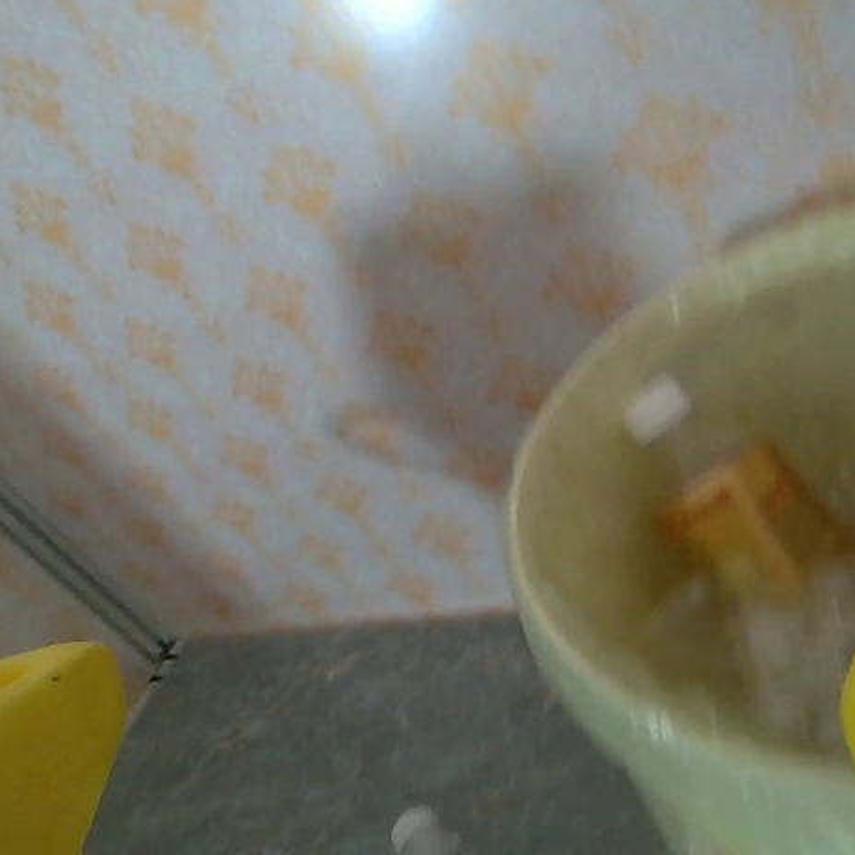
> Would you say the claw sits to the left of the bin near (x=796, y=336)? Yes or no?
Yes
> Would the fingertips undershoot the bin near (x=796, y=336) if the gripper advanced 6.7 inches? Yes or no?
Yes
